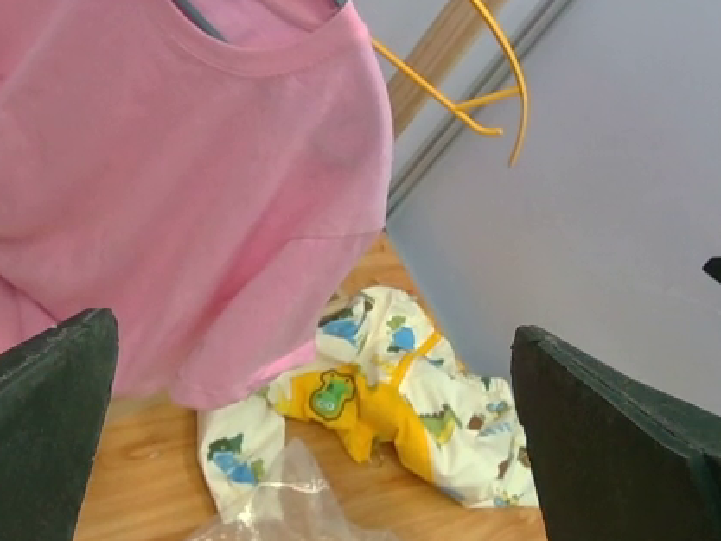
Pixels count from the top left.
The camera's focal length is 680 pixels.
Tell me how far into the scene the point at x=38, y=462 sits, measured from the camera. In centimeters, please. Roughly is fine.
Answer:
11 cm
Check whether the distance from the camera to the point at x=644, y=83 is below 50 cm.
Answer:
Nope
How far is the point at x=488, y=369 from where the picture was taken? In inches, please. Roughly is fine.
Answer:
43 in
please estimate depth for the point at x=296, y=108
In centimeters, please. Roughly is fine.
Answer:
43 cm
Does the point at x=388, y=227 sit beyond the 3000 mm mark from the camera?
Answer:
Nope
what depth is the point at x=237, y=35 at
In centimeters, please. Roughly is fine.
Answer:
45 cm
